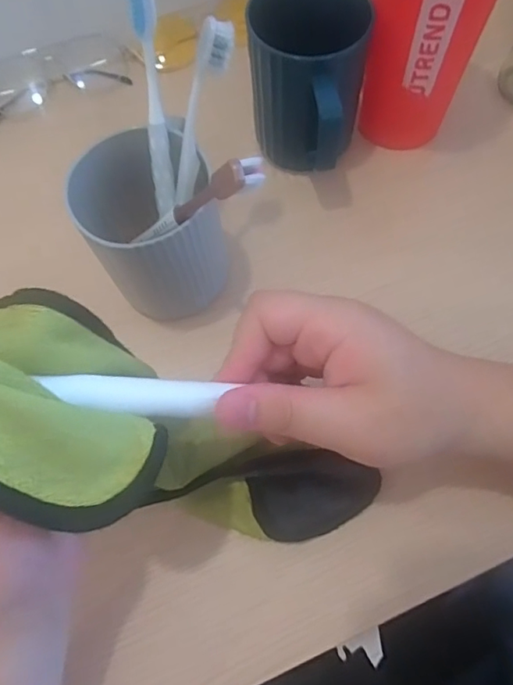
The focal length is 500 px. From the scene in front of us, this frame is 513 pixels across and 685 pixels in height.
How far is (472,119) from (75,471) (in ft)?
1.304

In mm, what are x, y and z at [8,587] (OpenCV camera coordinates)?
(-88, 87, 185)

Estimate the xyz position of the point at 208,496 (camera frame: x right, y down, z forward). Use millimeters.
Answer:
(-29, 92, 306)

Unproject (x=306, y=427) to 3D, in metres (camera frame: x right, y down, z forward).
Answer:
(0.021, 0.035, 0.212)

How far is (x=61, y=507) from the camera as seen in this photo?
6.94 inches

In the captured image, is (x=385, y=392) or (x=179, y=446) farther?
(x=179, y=446)

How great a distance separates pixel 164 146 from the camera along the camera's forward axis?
0.282 metres

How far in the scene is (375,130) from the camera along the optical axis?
389 millimetres

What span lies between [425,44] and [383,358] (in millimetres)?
219

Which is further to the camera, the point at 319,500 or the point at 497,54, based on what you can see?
the point at 497,54

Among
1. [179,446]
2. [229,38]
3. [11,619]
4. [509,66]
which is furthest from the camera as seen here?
[509,66]

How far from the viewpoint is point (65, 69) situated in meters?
0.424

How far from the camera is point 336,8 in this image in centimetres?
31.2

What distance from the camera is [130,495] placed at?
0.194 metres

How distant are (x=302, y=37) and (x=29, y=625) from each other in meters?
0.353

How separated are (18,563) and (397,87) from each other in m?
0.353

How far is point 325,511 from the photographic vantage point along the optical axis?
0.300 meters

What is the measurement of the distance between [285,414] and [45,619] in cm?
12.5

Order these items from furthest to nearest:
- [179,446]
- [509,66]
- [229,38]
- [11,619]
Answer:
1. [509,66]
2. [179,446]
3. [229,38]
4. [11,619]

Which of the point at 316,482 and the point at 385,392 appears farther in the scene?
the point at 316,482

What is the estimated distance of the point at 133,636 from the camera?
0.946 ft

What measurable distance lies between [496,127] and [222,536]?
37.3 centimetres

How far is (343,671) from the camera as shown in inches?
20.89
